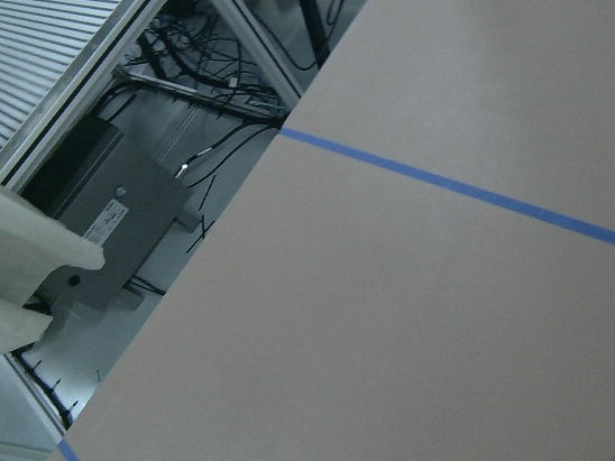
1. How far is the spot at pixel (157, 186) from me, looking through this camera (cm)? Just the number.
143.1
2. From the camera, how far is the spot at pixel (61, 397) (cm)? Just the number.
151.1
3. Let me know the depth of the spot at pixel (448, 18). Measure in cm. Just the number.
54.4
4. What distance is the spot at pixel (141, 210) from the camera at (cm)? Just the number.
141.9
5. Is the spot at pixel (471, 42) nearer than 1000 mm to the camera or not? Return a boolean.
true
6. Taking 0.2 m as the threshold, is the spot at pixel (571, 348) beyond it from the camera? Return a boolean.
true
